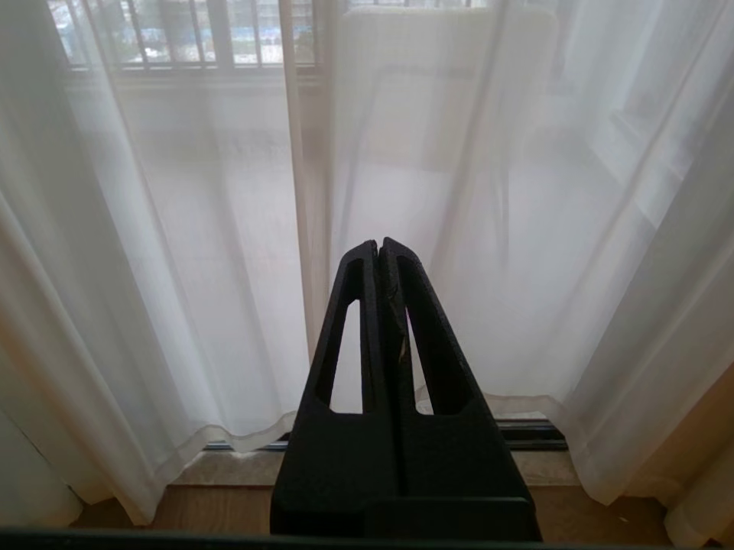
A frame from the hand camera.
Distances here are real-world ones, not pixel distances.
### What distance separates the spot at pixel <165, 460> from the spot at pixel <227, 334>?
Roughly 386 mm in a straight line.

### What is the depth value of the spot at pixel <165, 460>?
1015 mm, roughly.

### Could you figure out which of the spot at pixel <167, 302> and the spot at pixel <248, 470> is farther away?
The spot at pixel <248, 470> is the more distant one.

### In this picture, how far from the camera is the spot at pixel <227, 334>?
That's 840 mm.

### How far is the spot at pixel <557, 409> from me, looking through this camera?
Looks like 1131 mm.

